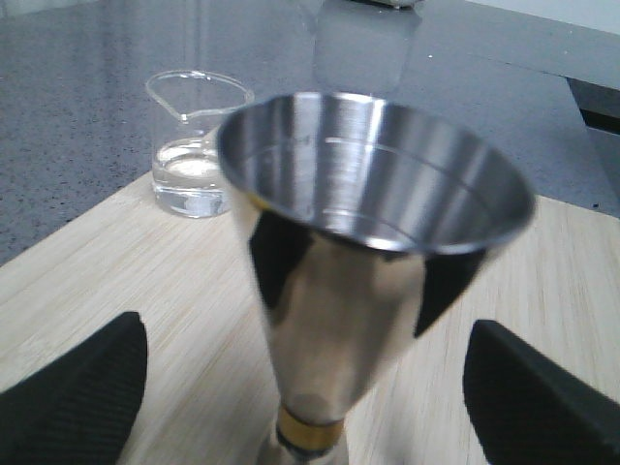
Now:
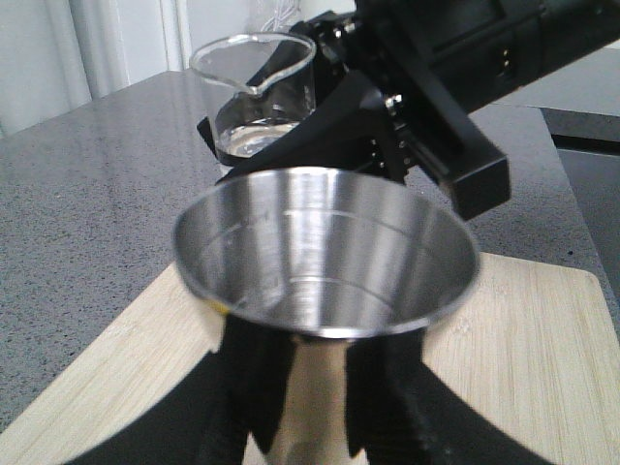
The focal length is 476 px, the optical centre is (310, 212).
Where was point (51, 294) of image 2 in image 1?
[49, 163]
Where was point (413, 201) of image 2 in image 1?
moved
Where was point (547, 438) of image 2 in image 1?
[580, 358]
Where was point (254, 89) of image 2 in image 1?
moved
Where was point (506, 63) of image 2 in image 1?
out of view
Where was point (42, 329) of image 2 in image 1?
[36, 194]
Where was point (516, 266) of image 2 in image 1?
[546, 204]
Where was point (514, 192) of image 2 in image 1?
[540, 145]
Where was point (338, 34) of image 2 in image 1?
out of view
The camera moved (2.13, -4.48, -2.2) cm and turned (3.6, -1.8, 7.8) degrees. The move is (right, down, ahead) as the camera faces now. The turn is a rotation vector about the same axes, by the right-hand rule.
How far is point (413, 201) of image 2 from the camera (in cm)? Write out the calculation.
Same point in image 1: it moved, so can't triangulate
Depth ≈ 10.8 cm
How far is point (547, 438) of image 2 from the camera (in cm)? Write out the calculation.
Same point in image 1: (580, 358)
Lens distortion: small
Without the rotation = (580, 358) rotated by (-3.6, 1.8, -7.8) degrees = (626, 354)
Parallax in y = 354 - 438 = -84 px
Pixels from centre = 354 - 212 = 142 px
Depth = (focal length * move down - pixels from centre * move ahead) / parallax = (476 * (-4.48) - 142 * (-2.2)) / (-84) = (-2132.48 - (-312.4)) / (-84) = -1820.08 / (-84) = 21.7 cm
